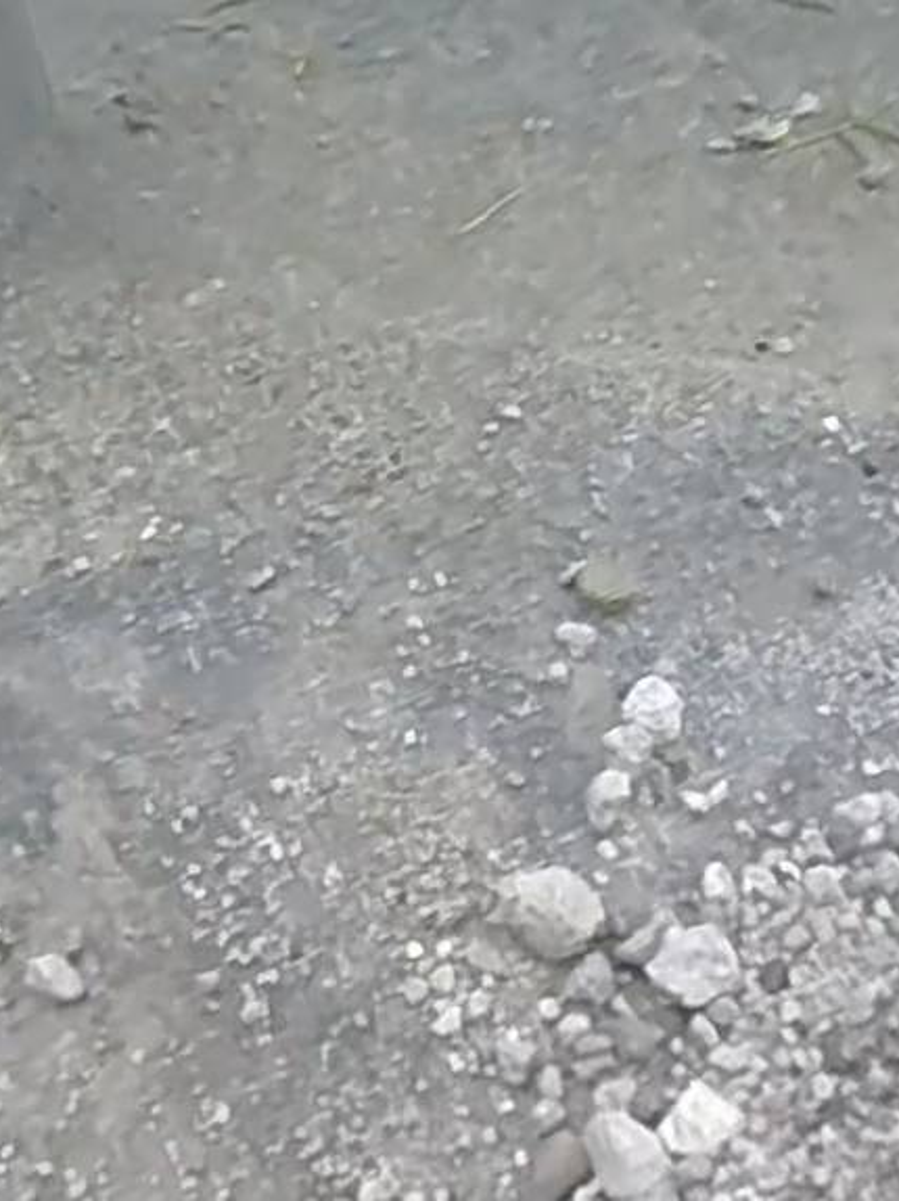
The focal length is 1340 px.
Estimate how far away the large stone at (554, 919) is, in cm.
131.4
